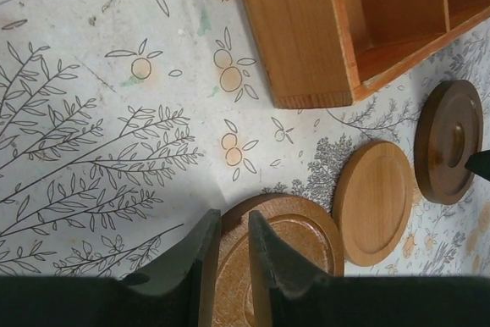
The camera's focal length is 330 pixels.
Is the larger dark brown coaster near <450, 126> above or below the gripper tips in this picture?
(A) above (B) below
A
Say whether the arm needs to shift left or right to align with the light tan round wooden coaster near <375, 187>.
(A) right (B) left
A
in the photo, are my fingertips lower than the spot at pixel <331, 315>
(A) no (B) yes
A
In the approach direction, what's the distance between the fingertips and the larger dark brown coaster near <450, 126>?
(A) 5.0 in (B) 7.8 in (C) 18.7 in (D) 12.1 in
A
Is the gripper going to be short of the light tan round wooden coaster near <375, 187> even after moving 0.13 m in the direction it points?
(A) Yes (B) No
B
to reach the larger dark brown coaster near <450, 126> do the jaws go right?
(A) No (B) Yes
B
